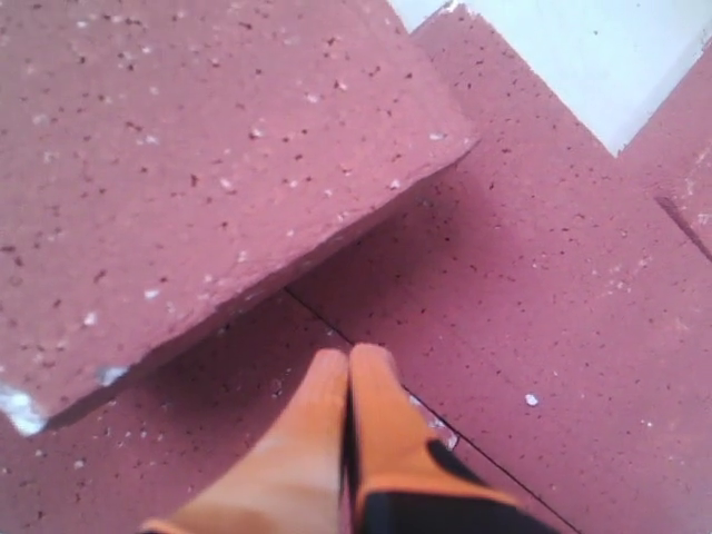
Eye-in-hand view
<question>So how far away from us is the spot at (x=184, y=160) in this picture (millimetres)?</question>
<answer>110 millimetres.</answer>
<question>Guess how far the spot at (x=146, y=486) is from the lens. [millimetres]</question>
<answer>180 millimetres.</answer>
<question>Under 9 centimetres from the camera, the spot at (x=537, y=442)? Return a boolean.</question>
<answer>False</answer>
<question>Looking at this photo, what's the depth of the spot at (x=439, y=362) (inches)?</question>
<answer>8.0 inches.</answer>
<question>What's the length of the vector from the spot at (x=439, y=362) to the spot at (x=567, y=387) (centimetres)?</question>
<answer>5.4 centimetres.</answer>
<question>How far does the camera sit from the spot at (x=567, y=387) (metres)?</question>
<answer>0.215 metres.</answer>
